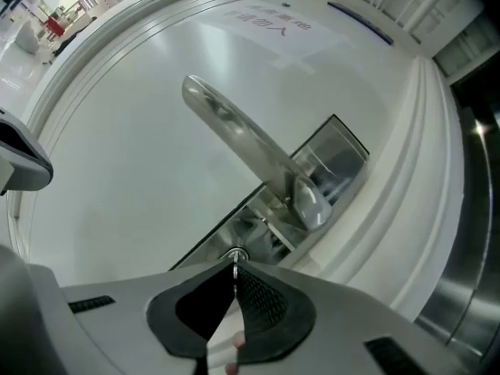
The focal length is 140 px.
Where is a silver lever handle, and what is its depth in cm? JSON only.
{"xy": [275, 168], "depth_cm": 7.2}
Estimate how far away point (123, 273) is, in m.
0.14
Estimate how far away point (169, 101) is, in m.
0.15
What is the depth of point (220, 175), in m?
0.14
